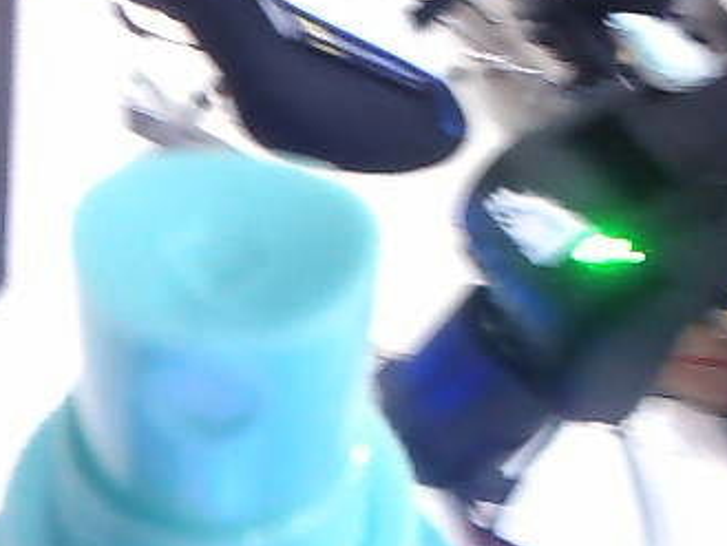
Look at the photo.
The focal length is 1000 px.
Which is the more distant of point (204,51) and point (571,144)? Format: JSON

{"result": "point (204,51)"}

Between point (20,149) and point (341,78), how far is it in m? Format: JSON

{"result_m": 1.00}

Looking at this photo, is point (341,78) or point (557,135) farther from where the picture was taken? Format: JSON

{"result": "point (341,78)"}

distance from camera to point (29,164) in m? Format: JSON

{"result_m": 0.36}

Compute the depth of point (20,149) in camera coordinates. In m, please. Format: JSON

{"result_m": 0.36}

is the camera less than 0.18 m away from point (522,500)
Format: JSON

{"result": false}

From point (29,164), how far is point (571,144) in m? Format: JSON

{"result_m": 0.19}

